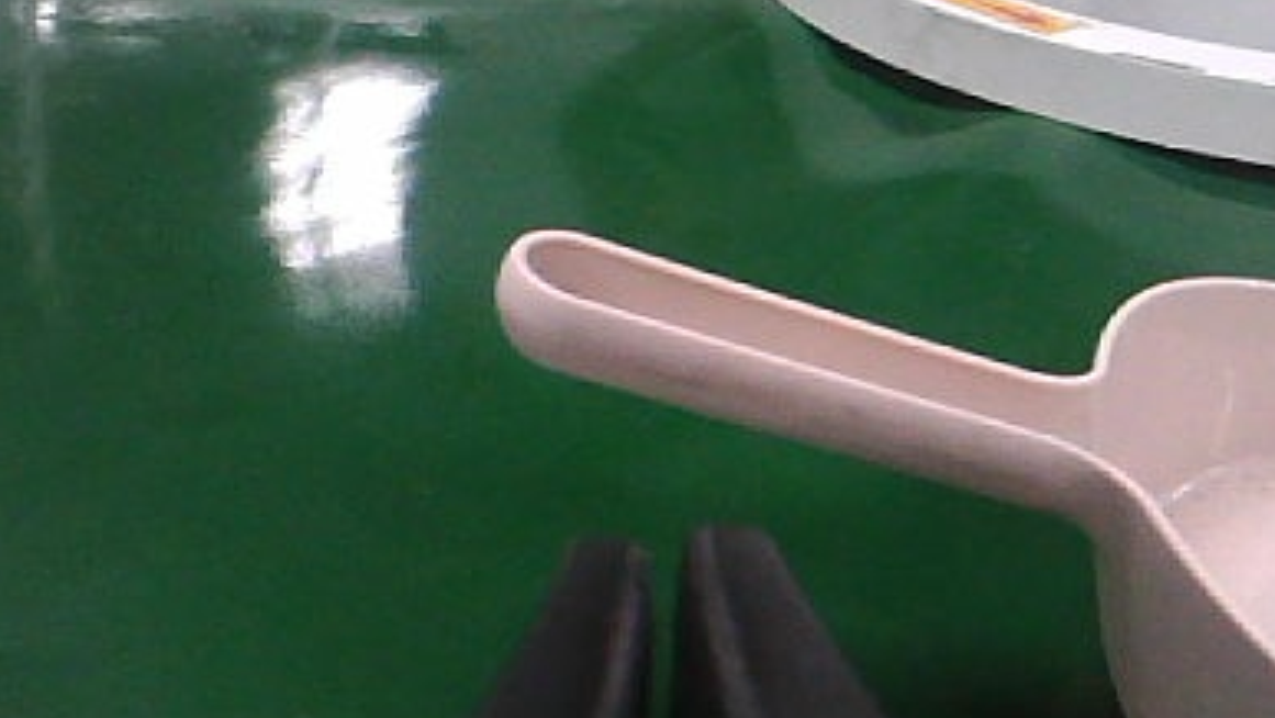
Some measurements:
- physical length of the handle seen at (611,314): 11.5 centimeters
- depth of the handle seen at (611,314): 30.0 centimeters
